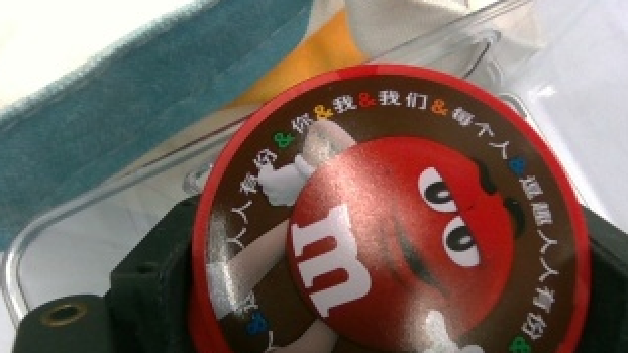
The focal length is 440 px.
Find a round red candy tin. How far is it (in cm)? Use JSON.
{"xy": [392, 267], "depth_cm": 6.9}
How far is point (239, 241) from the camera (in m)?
0.069
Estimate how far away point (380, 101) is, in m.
0.073
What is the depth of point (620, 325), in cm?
6.7
